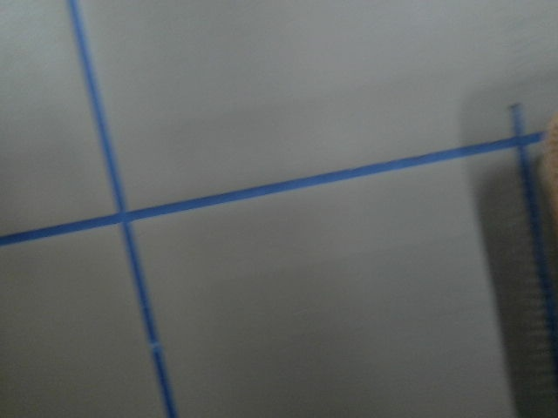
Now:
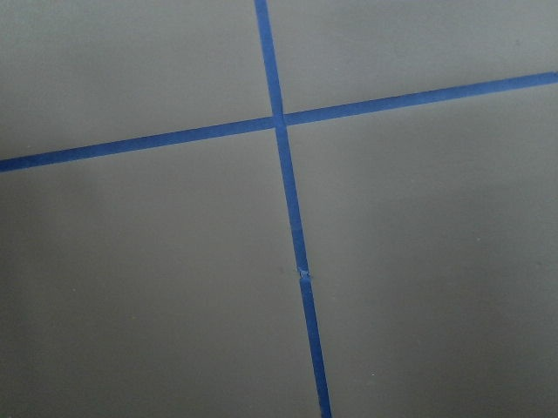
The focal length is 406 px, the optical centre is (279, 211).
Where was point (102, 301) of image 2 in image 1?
out of view
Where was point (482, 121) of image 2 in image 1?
[295, 211]
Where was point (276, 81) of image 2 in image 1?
[120, 185]
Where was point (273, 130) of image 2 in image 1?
[118, 225]
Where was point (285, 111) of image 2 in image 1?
[128, 209]
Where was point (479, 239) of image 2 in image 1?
[302, 310]
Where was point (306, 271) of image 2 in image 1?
[157, 342]
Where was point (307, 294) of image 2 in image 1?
[158, 363]
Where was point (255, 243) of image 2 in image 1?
[110, 320]
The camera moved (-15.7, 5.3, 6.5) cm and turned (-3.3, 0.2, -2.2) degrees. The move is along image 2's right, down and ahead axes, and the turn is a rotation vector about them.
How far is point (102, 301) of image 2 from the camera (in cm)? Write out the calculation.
In image 1: out of view, so can't triangulate
Estimated depth: about 36.0 cm
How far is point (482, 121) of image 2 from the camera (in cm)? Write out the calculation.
In image 1: (295, 211)
Lens distortion: small
With the camera's turn undone = (295, 211) rotated by (3.3, -0.2, 2.2) degrees = (294, 188)
Disparity in x = 294 - 482 = -188 px
Pixels from centre = 294 - 279 = 15 px
Depth = (focal length * move right - pixels from centre * move ahead) / disparity = (406 * (-15.7) - 15 * 6.5) / (-188) = (-6374.2 - 97.5) / (-188) = -6471.7 / (-188) = 34.4 cm
